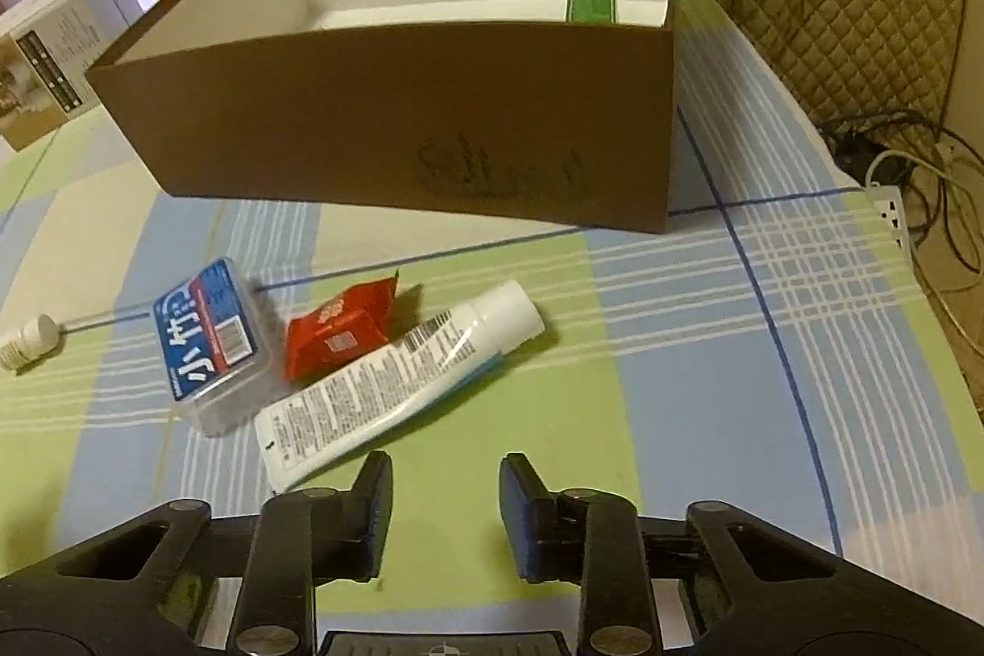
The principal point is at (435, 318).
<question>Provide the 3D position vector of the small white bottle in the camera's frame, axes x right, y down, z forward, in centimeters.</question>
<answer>(-27.8, 1.1, 33.7)</answer>
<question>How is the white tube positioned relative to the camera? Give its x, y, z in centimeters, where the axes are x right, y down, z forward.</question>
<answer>(-2.0, 2.5, 25.9)</answer>
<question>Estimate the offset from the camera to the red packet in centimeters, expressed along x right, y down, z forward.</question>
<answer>(-4.5, 0.2, 26.7)</answer>
